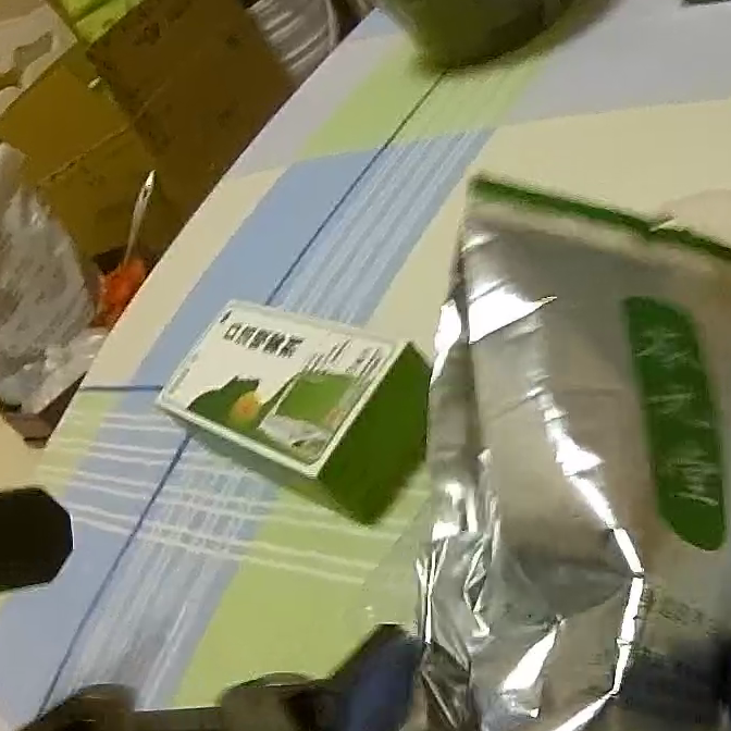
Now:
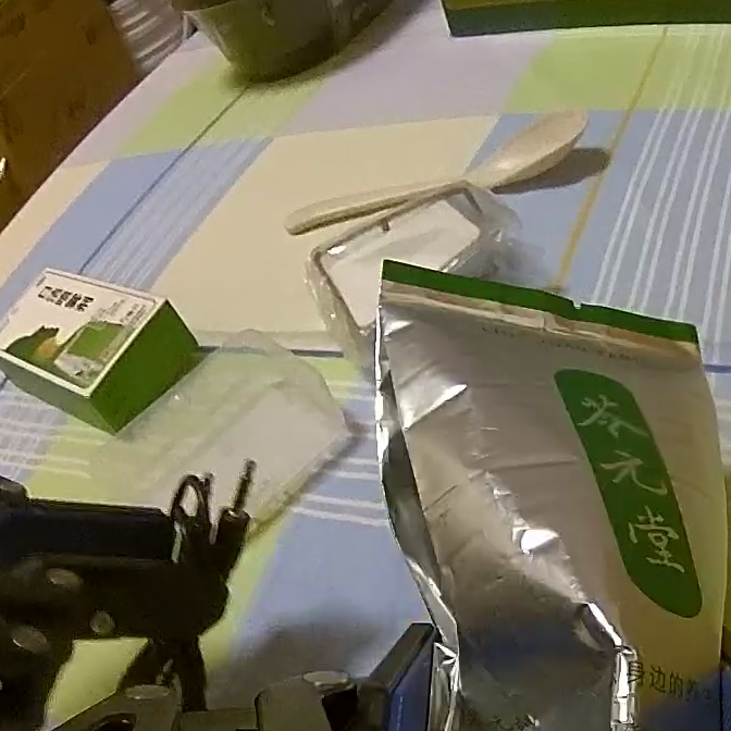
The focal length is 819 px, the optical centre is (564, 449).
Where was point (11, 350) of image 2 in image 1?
[196, 408]
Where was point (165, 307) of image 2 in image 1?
[408, 352]
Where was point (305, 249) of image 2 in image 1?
hidden
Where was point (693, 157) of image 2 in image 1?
out of view
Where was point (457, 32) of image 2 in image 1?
out of view
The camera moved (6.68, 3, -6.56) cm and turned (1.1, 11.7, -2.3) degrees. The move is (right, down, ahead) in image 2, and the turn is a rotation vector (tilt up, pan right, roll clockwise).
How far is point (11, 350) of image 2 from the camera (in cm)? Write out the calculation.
Match in image 1: (196, 408)
Lens distortion: too large to triangulate
Estimated depth ≈ 31.7 cm
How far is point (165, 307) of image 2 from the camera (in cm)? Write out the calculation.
Match in image 1: (408, 352)
Lens distortion: too large to triangulate
Estimated depth ≈ 31.0 cm
